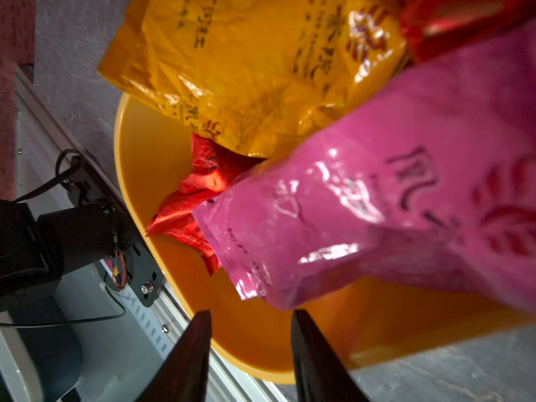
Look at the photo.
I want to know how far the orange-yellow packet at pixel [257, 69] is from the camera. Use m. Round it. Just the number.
0.07
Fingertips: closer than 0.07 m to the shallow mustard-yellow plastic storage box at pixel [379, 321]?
Yes
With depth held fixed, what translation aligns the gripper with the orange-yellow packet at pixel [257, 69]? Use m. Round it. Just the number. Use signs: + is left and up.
[0.00, 0.09]
